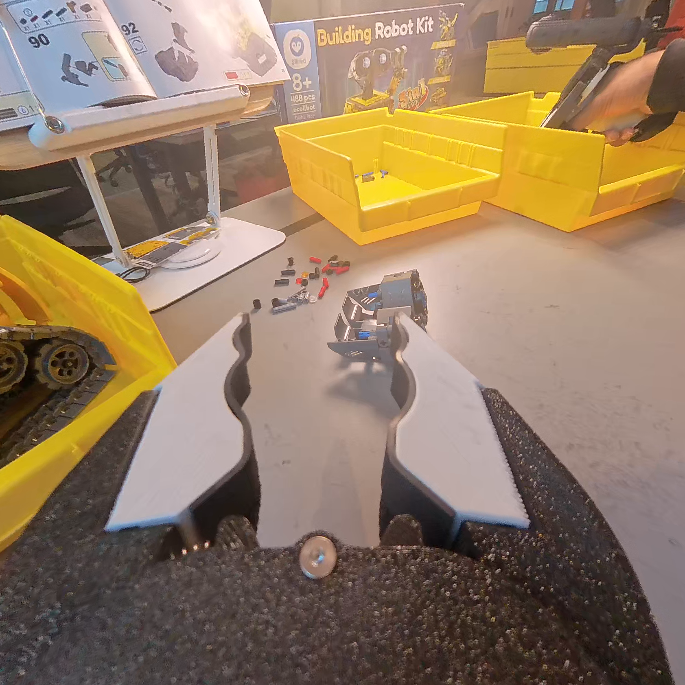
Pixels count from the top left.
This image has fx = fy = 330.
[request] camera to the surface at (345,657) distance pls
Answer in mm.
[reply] ~41 millimeters
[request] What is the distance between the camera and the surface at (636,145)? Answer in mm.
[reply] ~475 millimeters
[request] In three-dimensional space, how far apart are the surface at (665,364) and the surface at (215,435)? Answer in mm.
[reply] ~314 millimeters
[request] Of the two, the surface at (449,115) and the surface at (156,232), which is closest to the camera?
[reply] the surface at (449,115)
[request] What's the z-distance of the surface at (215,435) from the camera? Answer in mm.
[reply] ~76 millimeters
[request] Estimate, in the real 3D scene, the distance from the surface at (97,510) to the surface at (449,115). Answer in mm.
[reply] ~591 millimeters
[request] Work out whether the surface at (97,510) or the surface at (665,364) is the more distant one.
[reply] the surface at (665,364)
